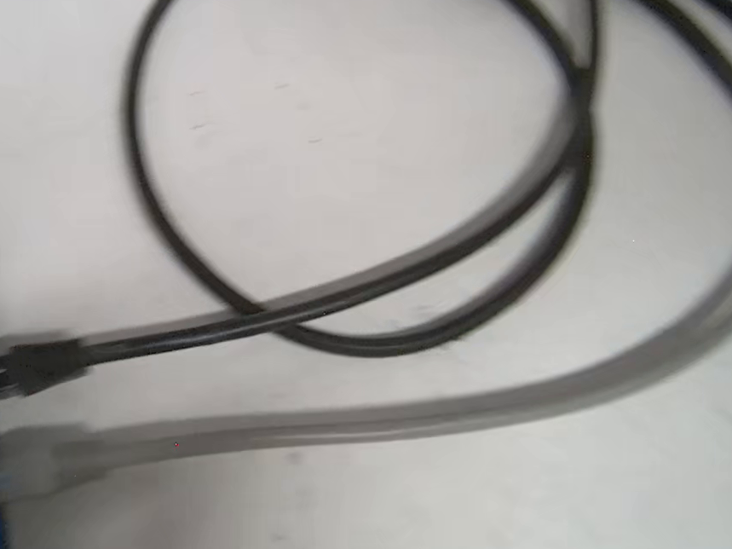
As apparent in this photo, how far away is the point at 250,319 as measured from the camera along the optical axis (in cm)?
18.6

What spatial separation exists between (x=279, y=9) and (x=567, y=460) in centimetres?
19.4

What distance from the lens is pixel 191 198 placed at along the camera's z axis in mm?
205

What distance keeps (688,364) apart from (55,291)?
21.3cm

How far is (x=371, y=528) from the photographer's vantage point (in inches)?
6.95

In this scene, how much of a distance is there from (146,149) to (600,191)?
0.170m

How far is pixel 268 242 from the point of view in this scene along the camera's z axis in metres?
0.206

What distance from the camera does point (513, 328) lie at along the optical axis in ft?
0.717

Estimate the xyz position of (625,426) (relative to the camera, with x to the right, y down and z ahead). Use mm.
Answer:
(77, 46, 215)

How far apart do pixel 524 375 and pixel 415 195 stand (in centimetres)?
7.0

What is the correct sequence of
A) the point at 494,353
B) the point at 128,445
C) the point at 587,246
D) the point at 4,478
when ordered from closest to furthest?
1. the point at 4,478
2. the point at 128,445
3. the point at 494,353
4. the point at 587,246

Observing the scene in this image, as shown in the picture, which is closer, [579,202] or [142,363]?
[142,363]

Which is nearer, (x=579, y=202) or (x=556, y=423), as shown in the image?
(x=556, y=423)

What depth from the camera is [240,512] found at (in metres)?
0.166

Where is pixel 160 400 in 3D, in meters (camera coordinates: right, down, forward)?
(-0.064, 0.037, 0.172)

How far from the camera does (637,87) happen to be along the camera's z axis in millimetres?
281

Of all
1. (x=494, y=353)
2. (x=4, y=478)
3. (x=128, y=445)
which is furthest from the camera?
(x=494, y=353)

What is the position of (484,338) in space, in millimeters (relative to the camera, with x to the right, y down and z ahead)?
(36, 21, 214)

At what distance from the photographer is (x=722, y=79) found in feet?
0.962

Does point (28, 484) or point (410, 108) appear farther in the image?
point (410, 108)

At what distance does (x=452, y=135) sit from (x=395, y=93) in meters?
0.027

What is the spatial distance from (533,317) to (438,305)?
3.2cm

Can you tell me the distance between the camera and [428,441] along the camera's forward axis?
0.634 ft
